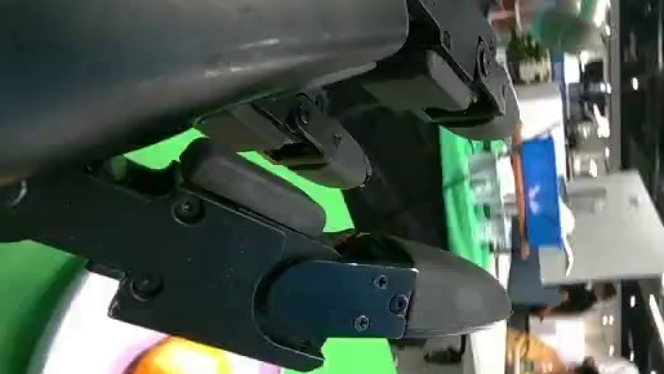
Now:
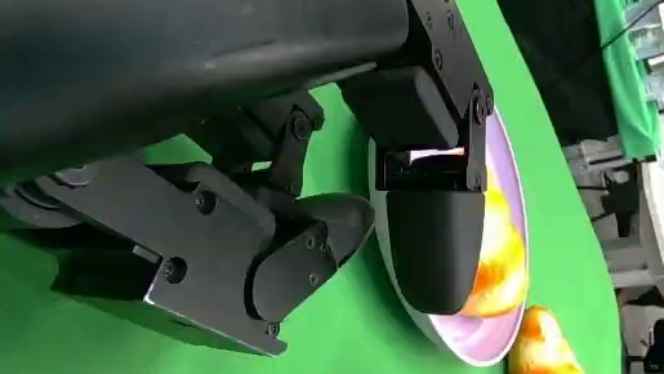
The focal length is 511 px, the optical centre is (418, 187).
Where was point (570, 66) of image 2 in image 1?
[413, 198]
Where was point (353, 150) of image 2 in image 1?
[24, 333]
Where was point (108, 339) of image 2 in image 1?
out of view
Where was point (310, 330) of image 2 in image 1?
out of view
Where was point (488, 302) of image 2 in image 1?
out of view
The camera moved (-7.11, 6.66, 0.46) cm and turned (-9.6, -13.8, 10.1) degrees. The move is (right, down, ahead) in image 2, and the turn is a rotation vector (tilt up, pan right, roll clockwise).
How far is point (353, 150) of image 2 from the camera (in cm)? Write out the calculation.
In image 1: (24, 333)
Lens distortion: too large to triangulate
Estimated depth ≈ 25.7 cm
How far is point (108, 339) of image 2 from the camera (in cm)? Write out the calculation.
In image 1: out of view, so can't triangulate
Estimated depth ≈ 13.8 cm
